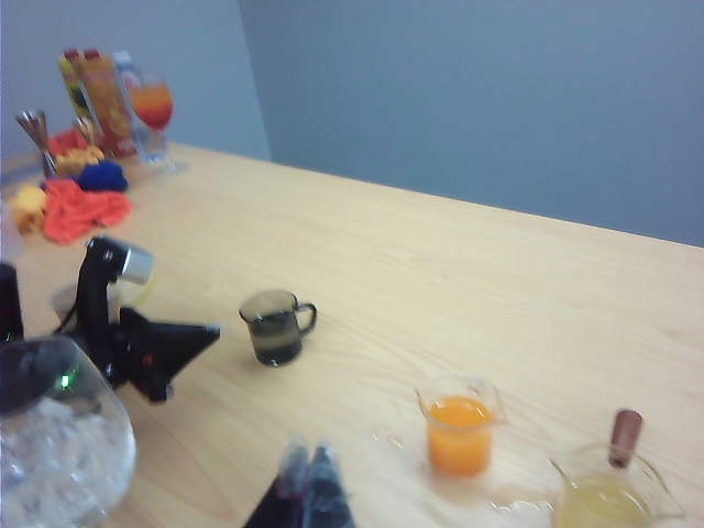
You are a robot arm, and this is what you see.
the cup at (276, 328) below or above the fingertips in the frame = above
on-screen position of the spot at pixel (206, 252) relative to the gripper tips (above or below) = above
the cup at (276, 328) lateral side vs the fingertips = left
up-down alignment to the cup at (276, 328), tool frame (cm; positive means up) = -23.4
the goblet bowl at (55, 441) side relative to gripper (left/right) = left
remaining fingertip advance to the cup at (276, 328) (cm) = 32.5
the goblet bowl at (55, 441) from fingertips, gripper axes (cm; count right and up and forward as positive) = (-14.3, -12.4, 10.0)
